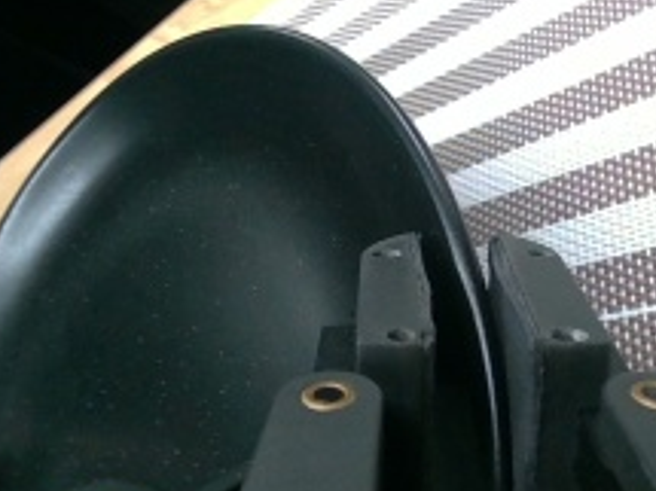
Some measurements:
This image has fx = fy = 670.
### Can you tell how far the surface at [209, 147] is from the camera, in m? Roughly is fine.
The depth is 0.19 metres.

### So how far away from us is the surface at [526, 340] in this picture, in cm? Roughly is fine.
Looks like 7 centimetres.

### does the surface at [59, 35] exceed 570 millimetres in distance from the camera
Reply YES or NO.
YES

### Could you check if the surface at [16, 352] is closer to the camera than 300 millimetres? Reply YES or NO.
YES

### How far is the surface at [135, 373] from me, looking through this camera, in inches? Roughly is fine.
The surface at [135, 373] sits about 7 inches away.

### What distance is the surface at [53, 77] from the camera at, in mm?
1247 millimetres or so.

